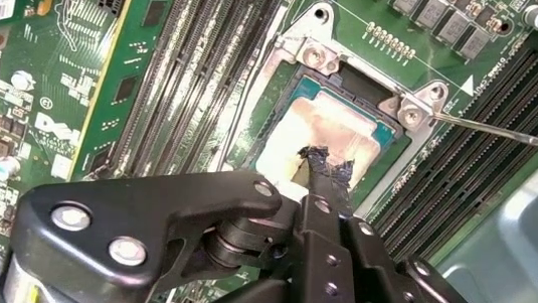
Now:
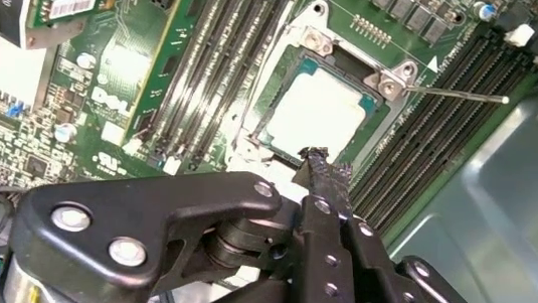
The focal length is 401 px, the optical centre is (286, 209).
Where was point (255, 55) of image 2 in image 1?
[239, 74]
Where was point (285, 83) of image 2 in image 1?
[278, 109]
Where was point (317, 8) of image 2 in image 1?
[319, 14]
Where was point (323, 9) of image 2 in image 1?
[327, 15]
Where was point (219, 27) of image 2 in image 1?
[191, 39]
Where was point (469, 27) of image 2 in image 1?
[517, 39]
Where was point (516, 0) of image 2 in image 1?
out of view
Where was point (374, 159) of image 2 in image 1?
[389, 199]
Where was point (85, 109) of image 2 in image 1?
[28, 139]
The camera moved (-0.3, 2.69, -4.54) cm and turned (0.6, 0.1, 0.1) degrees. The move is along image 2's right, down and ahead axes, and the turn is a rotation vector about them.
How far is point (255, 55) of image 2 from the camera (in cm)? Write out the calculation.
In image 1: (239, 74)
Lens distortion: small
Corrected for the turn = (239, 74) rotated by (-0.6, -0.1, -0.1) degrees = (238, 79)
Shift in y = 79 - 55 = 24 px
Pixels from centre = 79 - 209 = -130 px
Depth = (focal length × move down - pixels from centre × move ahead) / shift = (401 × 2.69 - (-130) × (-4.54)) / 24 = (1078.69 - 590.2) / 24 = 488.49 / 24 = 20.4 cm
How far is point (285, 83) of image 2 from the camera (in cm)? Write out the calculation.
In image 1: (278, 109)
Lens distortion: small
Corrected for the turn = (278, 109) rotated by (-0.6, -0.1, -0.1) degrees = (277, 113)
Shift in y = 113 - 83 = 30 px
Pixels from centre = 113 - 209 = -96 px
Depth = (focal length × move down - pixels from centre × move ahead) / shift = (401 × 2.69 - (-96) × (-4.54)) / 30 = (1078.69 - 435.84) / 30 = 642.85 / 30 = 21.4 cm
